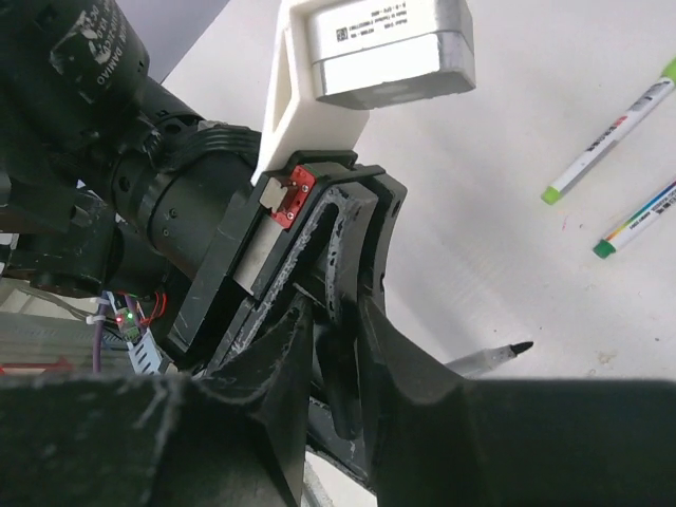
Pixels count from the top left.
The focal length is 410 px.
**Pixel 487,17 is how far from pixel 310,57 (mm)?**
about 293 mm

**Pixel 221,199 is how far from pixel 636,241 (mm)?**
about 241 mm

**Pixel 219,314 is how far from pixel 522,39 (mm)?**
about 309 mm

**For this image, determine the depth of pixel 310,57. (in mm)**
about 109 mm

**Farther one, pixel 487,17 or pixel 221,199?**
pixel 487,17

